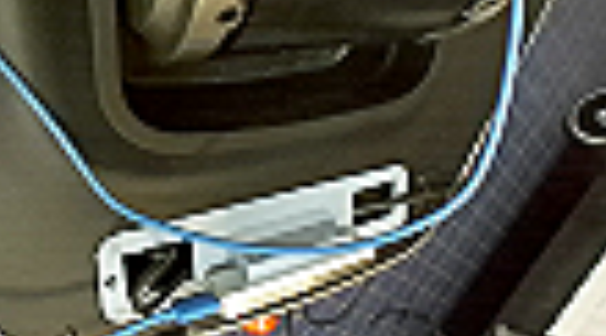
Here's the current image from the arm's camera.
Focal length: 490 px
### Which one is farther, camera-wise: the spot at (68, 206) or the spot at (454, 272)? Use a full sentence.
Of the spot at (68, 206) and the spot at (454, 272), the more distant from the viewpoint is the spot at (454, 272).

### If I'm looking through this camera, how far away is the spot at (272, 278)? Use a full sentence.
The camera is separated from the spot at (272, 278) by 11.1 inches.

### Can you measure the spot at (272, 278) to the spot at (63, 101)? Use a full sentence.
The spot at (272, 278) and the spot at (63, 101) sit about 5.8 inches from each other.

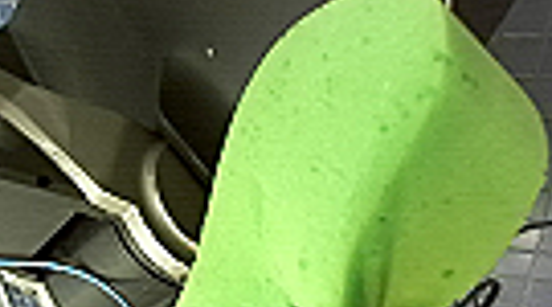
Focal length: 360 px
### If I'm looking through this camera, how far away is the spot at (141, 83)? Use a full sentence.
The camera is separated from the spot at (141, 83) by 12.9 inches.

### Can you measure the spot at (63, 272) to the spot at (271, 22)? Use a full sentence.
The spot at (63, 272) and the spot at (271, 22) sit about 10.4 inches from each other.

